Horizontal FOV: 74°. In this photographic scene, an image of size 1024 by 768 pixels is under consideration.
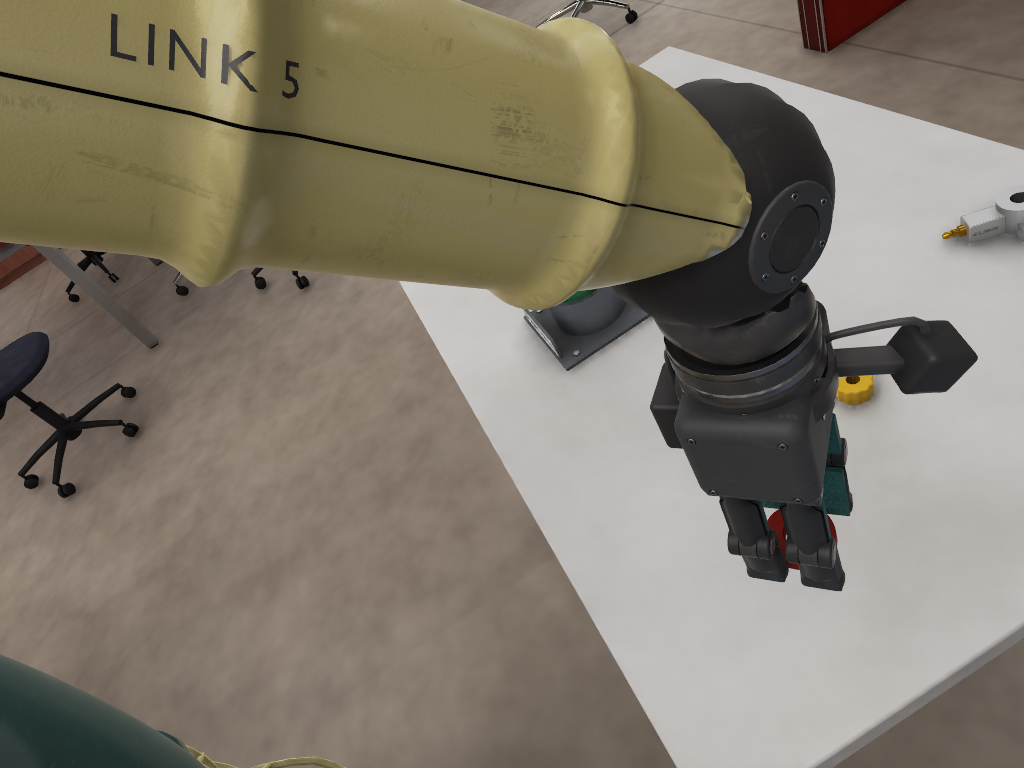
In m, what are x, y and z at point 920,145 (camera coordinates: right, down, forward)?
(0.500, -0.292, 0.835)

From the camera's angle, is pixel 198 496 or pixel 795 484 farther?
pixel 198 496

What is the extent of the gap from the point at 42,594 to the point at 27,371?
80.7 cm

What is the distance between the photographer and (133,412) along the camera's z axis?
9.607ft

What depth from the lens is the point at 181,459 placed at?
251.5 centimetres

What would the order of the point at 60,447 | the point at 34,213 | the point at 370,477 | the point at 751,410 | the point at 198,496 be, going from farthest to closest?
1. the point at 60,447
2. the point at 198,496
3. the point at 370,477
4. the point at 751,410
5. the point at 34,213

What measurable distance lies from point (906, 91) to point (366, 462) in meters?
2.02

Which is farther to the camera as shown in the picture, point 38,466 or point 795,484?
point 38,466

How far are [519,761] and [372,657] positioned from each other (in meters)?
0.46

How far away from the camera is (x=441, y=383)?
84.74 inches

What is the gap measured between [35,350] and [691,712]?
284.9cm

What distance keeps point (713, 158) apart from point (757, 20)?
10.388 feet

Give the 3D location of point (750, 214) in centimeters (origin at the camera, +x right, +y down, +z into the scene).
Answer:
(7.3, -5.2, 20.9)

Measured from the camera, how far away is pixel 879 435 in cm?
61.2

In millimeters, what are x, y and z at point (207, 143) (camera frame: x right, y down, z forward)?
(-56, -44, 126)

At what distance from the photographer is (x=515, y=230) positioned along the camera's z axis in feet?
0.57

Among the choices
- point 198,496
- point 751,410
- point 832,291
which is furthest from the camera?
point 198,496

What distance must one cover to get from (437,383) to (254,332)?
3.895 feet

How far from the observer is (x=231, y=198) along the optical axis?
0.429 feet

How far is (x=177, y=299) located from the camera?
140.11 inches

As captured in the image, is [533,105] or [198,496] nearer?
[533,105]

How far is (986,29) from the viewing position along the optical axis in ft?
7.05

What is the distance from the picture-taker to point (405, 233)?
0.526 ft
